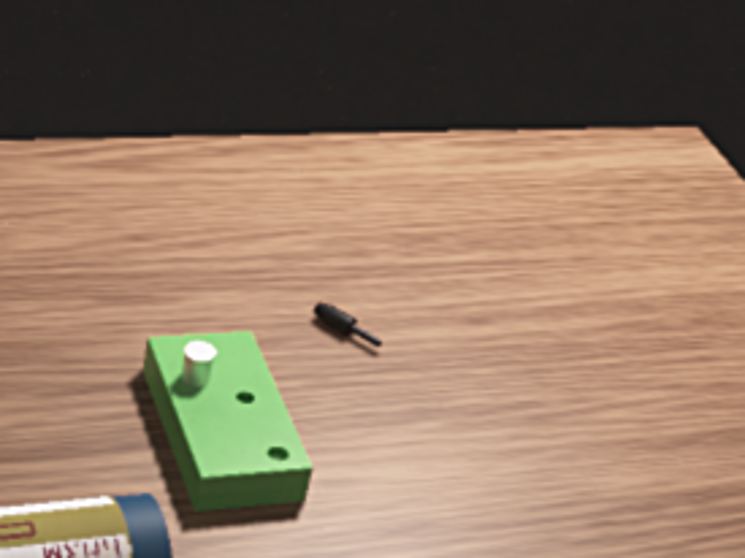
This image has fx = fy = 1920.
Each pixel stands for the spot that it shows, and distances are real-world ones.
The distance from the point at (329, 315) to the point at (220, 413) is 11.2 cm.
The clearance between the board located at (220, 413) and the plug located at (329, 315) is 5.2 cm.
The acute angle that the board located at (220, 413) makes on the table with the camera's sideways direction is 71°.
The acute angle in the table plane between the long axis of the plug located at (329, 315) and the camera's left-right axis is 35°.
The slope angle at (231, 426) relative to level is 0°.
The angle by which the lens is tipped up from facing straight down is 56°.
